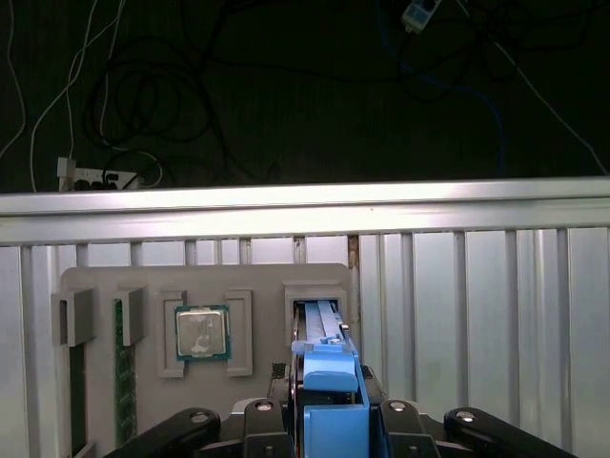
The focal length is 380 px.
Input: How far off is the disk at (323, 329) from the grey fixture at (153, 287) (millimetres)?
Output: roughly 146 mm
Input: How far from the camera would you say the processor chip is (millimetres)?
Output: roughly 256 mm
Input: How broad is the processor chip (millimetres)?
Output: roughly 38 mm
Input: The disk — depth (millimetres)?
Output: roughly 175 mm
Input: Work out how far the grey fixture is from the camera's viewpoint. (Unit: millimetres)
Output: roughly 265 mm
